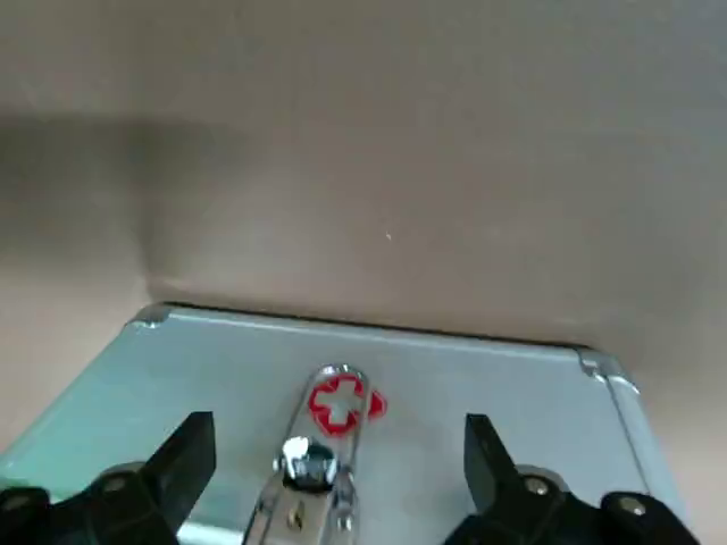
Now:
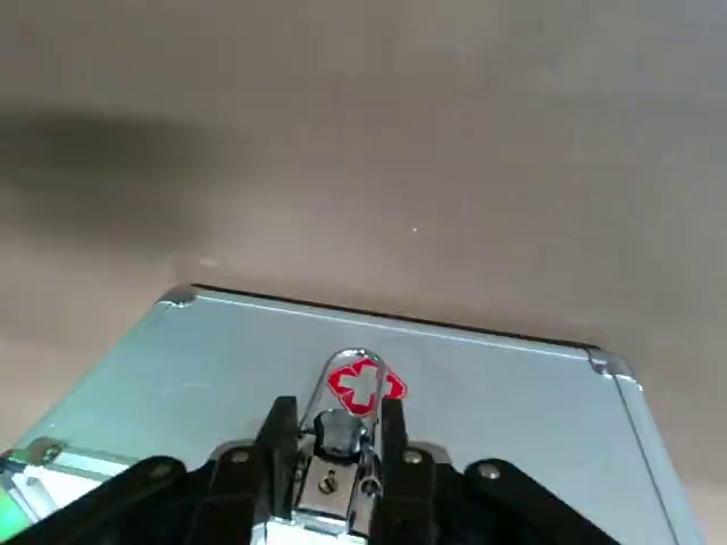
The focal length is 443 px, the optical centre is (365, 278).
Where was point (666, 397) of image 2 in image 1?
[661, 394]
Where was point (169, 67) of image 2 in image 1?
[120, 79]
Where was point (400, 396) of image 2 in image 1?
[380, 412]
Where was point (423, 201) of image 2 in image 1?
[397, 206]
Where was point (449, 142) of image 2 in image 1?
[419, 144]
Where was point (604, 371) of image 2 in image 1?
[596, 373]
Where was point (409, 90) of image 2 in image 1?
[373, 91]
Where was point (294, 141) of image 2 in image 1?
[258, 150]
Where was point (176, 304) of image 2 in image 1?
[147, 325]
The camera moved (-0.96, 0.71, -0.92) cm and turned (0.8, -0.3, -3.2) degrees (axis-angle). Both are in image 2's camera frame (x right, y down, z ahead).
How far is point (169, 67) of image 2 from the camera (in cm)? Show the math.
Same point in image 1: (120, 79)
Lens distortion: small
Corrected for the turn = (120, 79) rotated by (-0.8, 0.3, 3.2) degrees = (136, 74)
Disparity in x = 136 − 169 = -33 px
Pixels from centre = 136 − 365 = -229 px
Depth = (focal length × move right − pixels from centre × move ahead) ÷ disparity = (443 × (-0.96) − (-229) × (-0.92)) ÷ (-33) = (-425.28 − 210.68) ÷ (-33) = -635.96 ÷ (-33) = 19.3 cm
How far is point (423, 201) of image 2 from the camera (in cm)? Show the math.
Same point in image 1: (397, 206)
Lens distortion: small
Corrected for the turn = (397, 206) rotated by (-0.8, 0.3, 3.2) degrees = (403, 214)
Disparity in x = 403 − 423 = -20 px
Pixels from centre = 403 − 365 = 38 px
Depth = (focal length × move right − pixels from centre × move ahead) ÷ disparity = (443 × (-0.96) − 38 × (-0.92)) ÷ (-20) = (-425.28 − (-34.96)) ÷ (-20) = -390.32 ÷ (-20) = 19.5 cm
